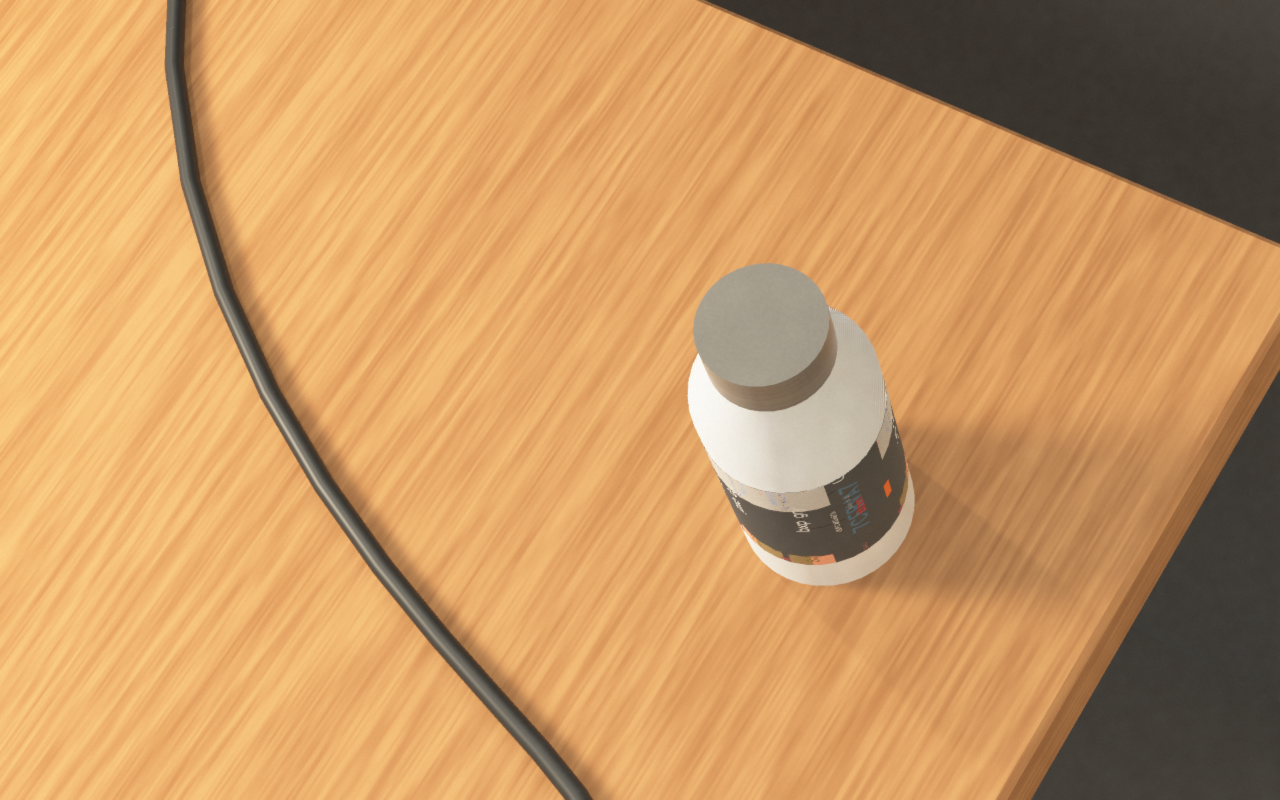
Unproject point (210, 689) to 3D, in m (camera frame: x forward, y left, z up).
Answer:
(0.618, 0.113, -0.076)

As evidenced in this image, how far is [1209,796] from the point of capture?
1321mm

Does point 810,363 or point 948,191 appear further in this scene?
point 948,191

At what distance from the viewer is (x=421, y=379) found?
2.113ft

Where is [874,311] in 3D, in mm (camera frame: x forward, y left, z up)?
(623, -62, 23)

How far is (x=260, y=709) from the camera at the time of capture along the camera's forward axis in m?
0.613

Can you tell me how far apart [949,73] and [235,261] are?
342mm

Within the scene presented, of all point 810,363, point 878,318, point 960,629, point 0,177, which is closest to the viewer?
point 810,363

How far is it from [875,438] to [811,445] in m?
0.021

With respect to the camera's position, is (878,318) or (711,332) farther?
(878,318)

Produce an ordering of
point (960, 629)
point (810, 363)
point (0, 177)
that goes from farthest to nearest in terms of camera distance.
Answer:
point (0, 177), point (960, 629), point (810, 363)

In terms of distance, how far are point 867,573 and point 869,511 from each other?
34mm

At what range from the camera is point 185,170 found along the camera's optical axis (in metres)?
0.683

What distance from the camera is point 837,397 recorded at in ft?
1.715

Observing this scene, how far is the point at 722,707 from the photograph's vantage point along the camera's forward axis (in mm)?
586

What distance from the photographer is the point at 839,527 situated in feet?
1.842

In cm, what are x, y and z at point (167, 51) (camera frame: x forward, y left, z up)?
(70.3, 14.1, 10.4)

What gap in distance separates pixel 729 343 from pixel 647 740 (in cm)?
12.4

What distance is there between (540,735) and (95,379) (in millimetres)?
175

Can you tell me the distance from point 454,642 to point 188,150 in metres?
0.179

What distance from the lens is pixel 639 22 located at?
0.678 m

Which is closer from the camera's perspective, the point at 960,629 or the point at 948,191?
the point at 960,629

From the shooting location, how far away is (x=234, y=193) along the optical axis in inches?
26.90
